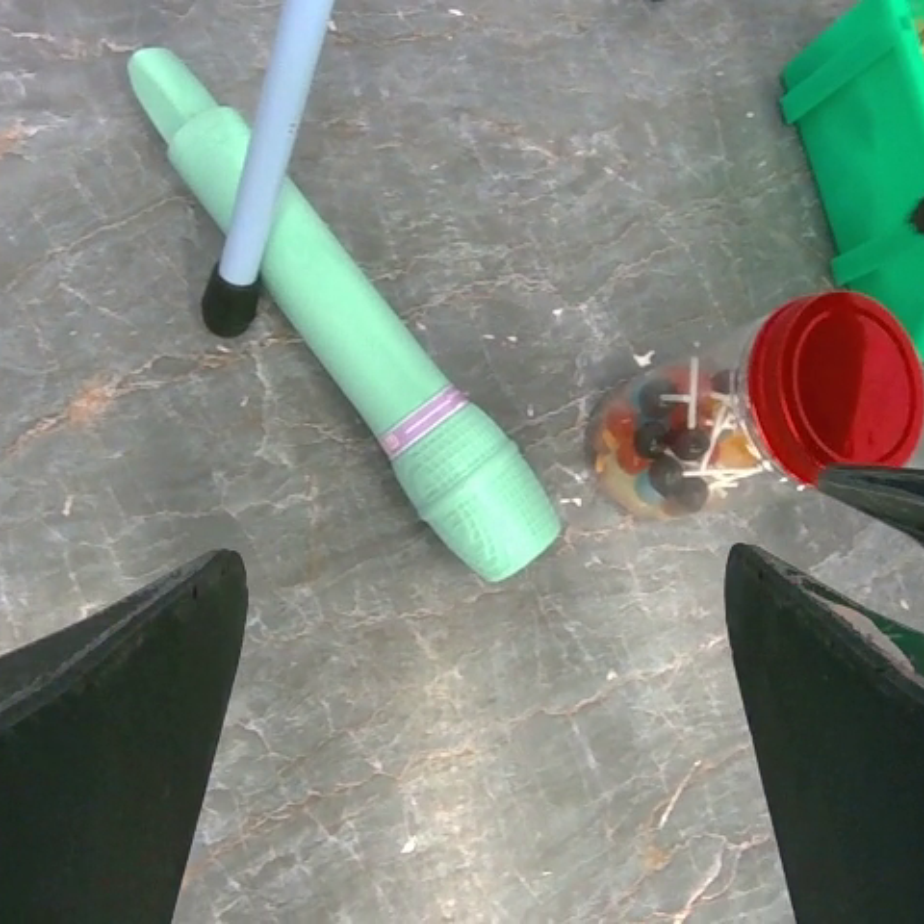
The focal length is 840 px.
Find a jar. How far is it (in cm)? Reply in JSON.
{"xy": [799, 399], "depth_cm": 25.1}
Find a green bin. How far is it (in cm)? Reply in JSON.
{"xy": [861, 106], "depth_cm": 39.8}
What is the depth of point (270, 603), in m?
0.306
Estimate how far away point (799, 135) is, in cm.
43.8
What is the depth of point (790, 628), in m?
0.117
